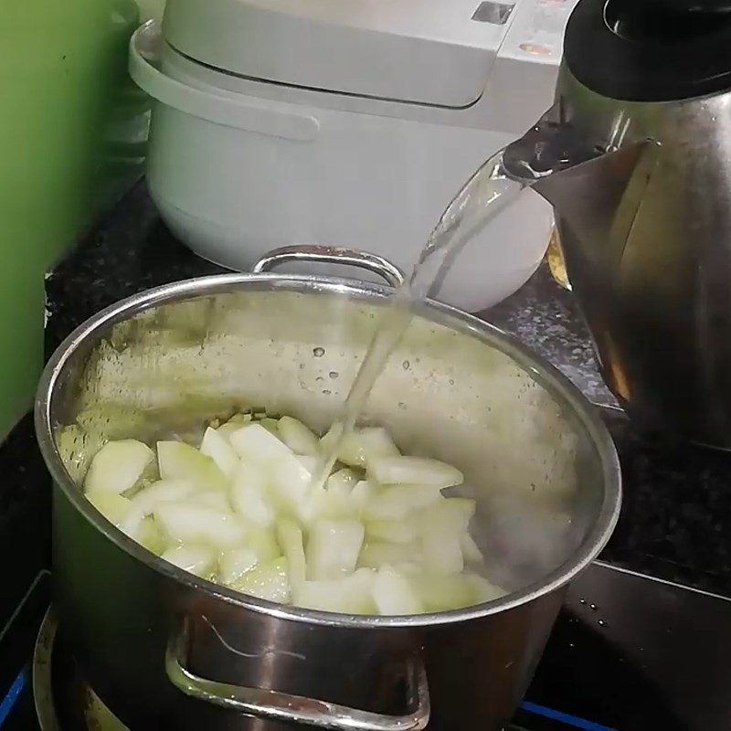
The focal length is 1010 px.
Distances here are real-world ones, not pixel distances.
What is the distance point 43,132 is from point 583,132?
411 millimetres

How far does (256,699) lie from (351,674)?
47mm

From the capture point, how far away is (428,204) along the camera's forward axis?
0.71 meters

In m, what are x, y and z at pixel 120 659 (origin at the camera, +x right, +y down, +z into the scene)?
(-0.12, 0.15, 0.50)

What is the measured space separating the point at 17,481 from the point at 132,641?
0.30 m

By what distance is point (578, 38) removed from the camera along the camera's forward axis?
1.49 feet

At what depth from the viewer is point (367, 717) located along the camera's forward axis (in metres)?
0.44

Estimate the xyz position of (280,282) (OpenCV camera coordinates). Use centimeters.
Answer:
(-6, -6, 67)

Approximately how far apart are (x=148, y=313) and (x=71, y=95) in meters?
0.20

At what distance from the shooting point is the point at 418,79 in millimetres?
662

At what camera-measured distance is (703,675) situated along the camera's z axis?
0.76m

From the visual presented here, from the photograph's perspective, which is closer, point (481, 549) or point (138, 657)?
point (138, 657)

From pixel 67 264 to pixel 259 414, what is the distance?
0.62 ft

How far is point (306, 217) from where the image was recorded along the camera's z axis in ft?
2.39

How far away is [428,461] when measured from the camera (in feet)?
2.41

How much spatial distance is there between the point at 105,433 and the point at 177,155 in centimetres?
21

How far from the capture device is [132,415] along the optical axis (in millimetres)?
696

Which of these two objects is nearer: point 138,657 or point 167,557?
point 138,657

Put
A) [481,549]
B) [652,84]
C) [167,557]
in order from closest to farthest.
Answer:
[652,84] < [167,557] < [481,549]

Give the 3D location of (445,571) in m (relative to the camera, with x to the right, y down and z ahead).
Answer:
(0.05, 0.14, 0.67)

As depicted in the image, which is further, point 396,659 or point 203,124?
point 203,124

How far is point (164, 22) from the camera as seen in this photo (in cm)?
72

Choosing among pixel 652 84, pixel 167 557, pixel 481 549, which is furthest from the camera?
pixel 481 549
